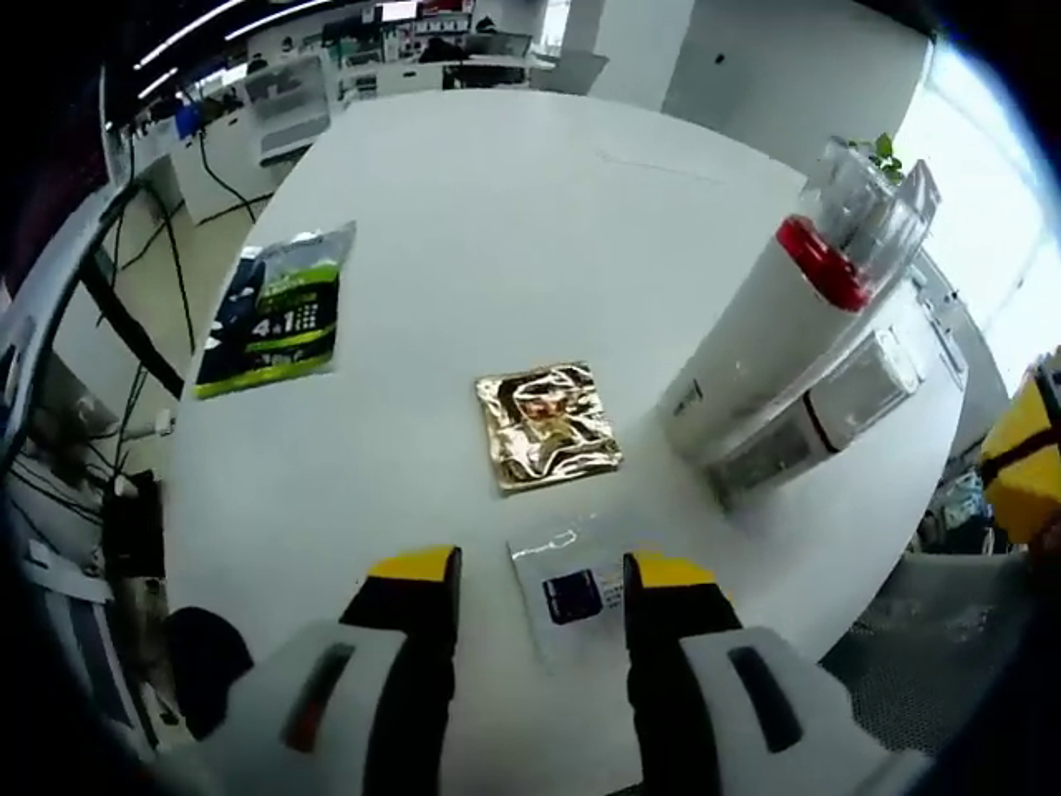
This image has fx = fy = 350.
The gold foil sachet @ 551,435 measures 6.2 cm across.
